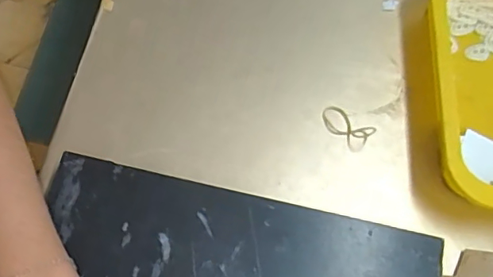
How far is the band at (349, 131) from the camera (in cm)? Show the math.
Opposite edges: (322, 111), (370, 138)
True span ≈ 4.8 cm
Span in the image = √((370 − 322)² + (138 − 111)²) = 55 px
Focal length ≈ 500 px
Depth = focal length × true span ÷ span in the image = 500 × 4.8 ÷ 55 = 43.6 cm
